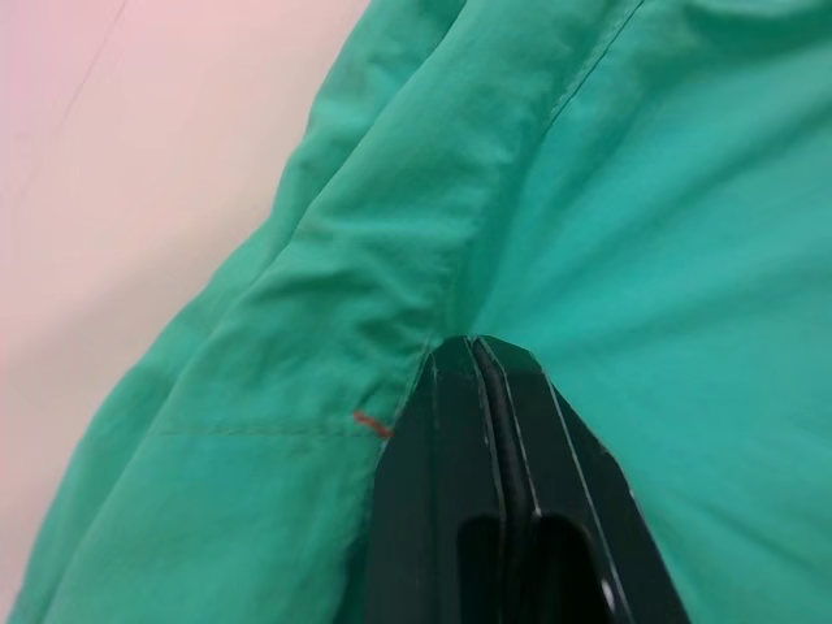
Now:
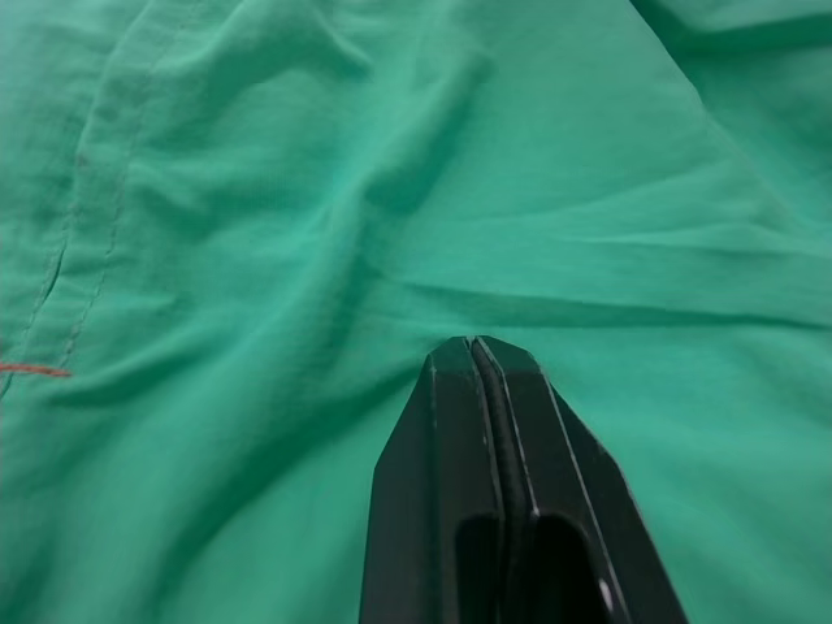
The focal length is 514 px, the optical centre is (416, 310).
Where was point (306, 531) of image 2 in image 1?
out of view
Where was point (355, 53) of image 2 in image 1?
out of view
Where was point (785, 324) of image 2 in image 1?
out of view
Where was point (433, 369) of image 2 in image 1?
on the gripper
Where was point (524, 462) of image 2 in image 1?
on the gripper
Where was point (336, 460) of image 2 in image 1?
out of view
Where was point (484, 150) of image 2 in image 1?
out of view
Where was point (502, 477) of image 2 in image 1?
on the gripper
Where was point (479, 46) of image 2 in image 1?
out of view
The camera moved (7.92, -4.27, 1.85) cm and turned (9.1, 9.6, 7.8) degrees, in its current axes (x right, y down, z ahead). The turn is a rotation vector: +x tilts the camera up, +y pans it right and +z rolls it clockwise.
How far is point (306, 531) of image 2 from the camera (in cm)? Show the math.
Same point in image 1: out of view, so can't triangulate
Depth ≈ 8.6 cm
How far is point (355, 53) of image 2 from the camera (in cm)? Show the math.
Same point in image 1: out of view, so can't triangulate
Depth ≈ 12.5 cm
